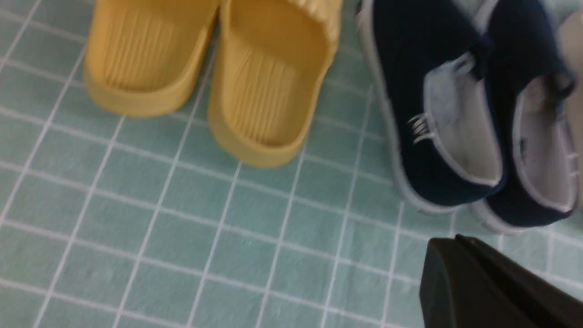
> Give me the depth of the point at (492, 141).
30.9 cm
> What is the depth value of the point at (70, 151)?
30.9 cm
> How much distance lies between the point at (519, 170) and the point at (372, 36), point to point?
17.0 cm
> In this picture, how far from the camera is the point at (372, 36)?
37.6 cm
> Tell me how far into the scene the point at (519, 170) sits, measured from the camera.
30.9 cm
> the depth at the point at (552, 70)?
33.4 cm
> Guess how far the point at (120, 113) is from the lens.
32.4 cm
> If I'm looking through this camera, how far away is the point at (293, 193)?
33.7 cm
